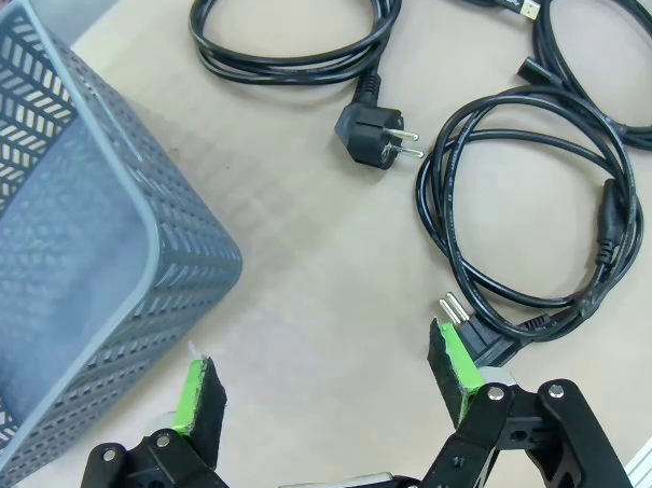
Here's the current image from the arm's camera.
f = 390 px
Operator: depth of point <368, 91>
Reply in plain English.
Robot: About 23.7 centimeters.
Operator: quick check: point <152, 368> or point <168, 460> closer to cam? Reply in plain English.
Robot: It looks like point <168, 460> is nearer.
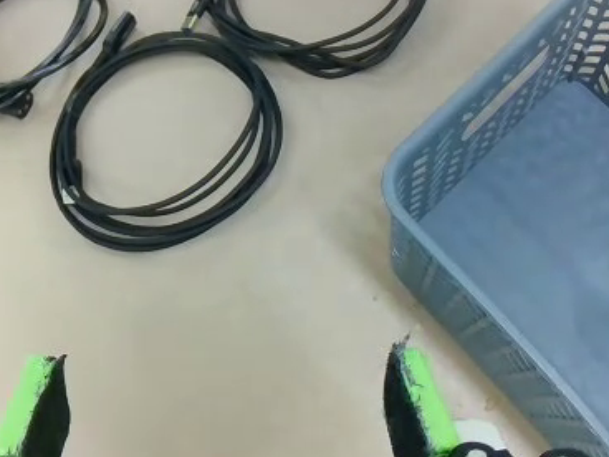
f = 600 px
Operator: depth of the large coil at pixel <167, 134>
Reply in plain English.
Robot: About 41.5 centimeters.
Operator: quick check: point <417, 373> or point <234, 439> closer to cam? Reply in plain English.
Robot: It looks like point <417, 373> is nearer.
